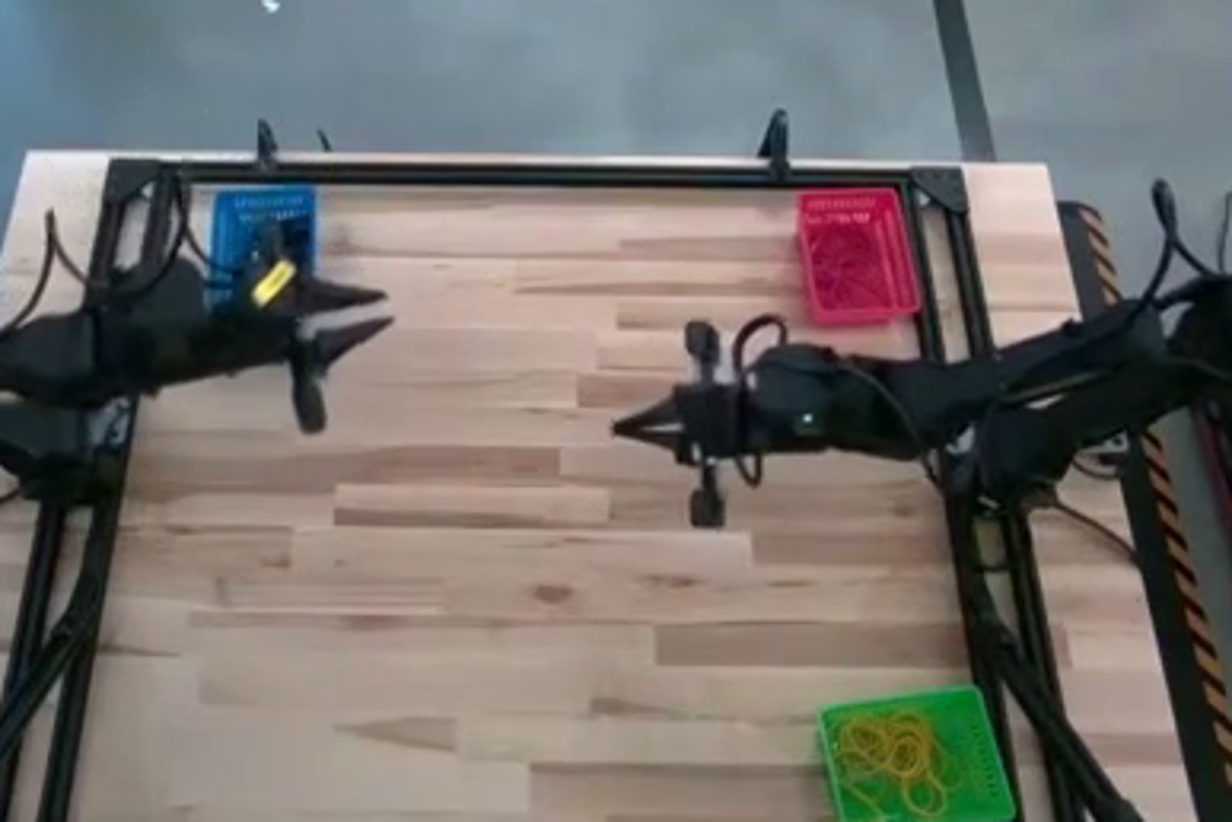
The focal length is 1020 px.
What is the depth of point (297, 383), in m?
0.823
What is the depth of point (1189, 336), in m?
0.736
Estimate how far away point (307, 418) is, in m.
0.816
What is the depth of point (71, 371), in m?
0.785
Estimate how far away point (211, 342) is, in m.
0.818
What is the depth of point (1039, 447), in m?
0.875
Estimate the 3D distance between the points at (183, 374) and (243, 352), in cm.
5.3
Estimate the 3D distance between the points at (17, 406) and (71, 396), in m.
0.150
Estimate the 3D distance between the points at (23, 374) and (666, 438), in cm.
52.8
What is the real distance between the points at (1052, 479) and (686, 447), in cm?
32.8
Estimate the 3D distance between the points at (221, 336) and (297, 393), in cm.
7.7
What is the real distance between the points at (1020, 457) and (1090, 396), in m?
0.087
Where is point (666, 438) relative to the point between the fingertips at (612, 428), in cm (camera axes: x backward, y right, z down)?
4.3, 4.4, 0.4
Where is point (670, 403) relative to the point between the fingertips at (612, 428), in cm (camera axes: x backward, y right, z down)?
4.3, 4.6, -2.6
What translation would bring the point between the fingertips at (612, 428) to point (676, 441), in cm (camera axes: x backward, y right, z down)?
5.6, 5.0, 0.6
